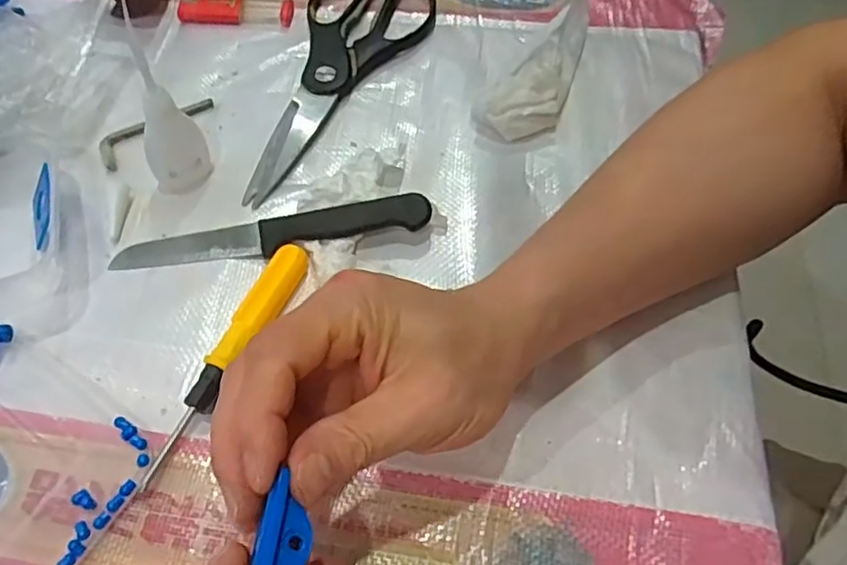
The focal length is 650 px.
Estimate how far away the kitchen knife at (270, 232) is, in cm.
35.5
